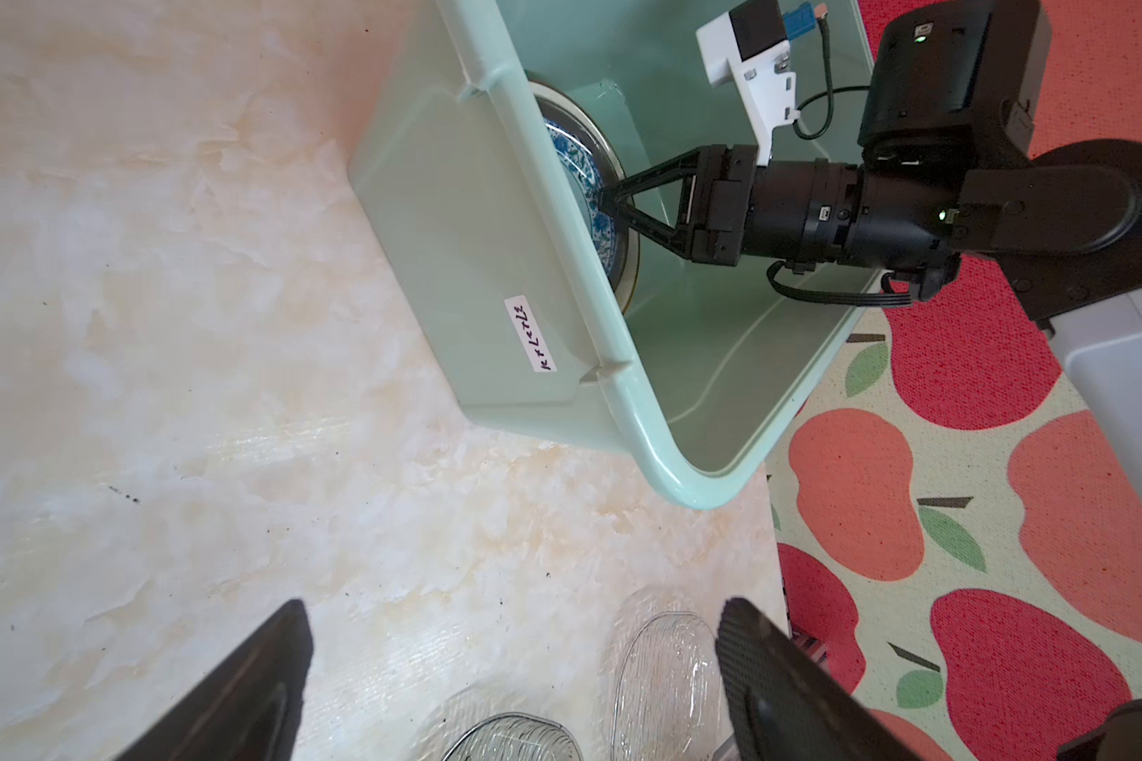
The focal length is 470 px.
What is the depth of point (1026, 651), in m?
0.45
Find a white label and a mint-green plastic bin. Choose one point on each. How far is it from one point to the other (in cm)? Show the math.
White label: at (520, 313), depth ≈ 22.1 cm
Mint-green plastic bin: at (697, 363), depth ≈ 30.2 cm
Gap across the image ≈ 11.7 cm
Depth gap = 30.2 − 22.1 = 8.1 cm
Straight-line distance = √(gap across the image² + depth gap²) = √(11.7² + 8.1²) = 14.2 cm
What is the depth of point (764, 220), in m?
0.29
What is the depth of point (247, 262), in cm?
27.3
